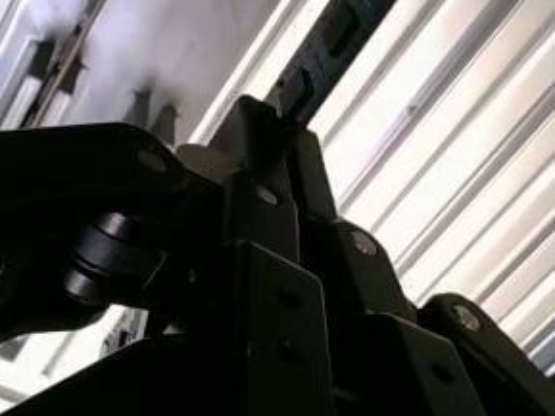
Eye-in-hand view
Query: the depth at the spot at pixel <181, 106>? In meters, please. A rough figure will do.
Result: 0.26 m
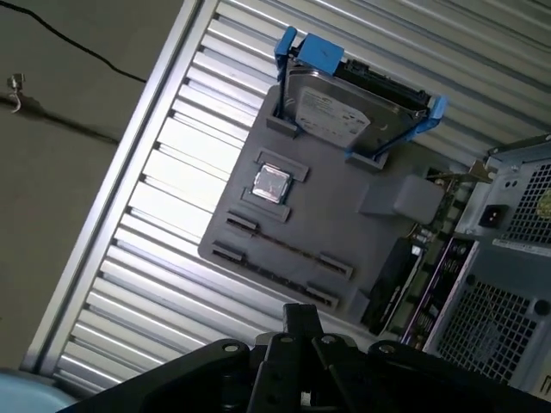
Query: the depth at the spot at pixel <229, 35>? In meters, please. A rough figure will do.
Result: 0.38 m
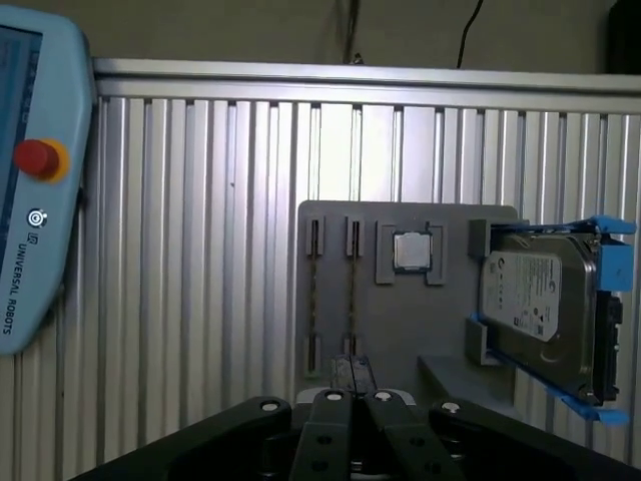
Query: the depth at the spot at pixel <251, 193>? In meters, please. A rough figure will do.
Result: 0.37 m
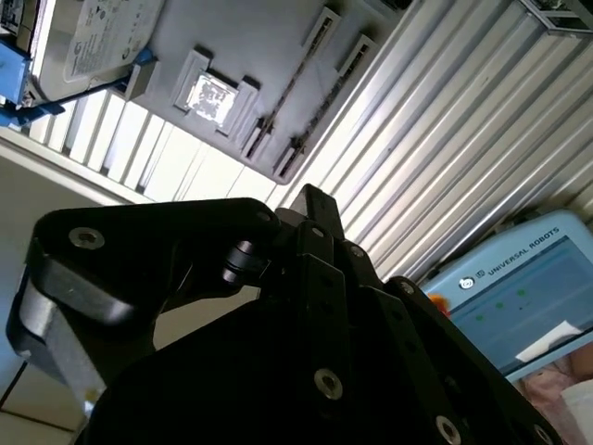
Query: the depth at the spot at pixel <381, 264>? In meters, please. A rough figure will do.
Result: 0.44 m
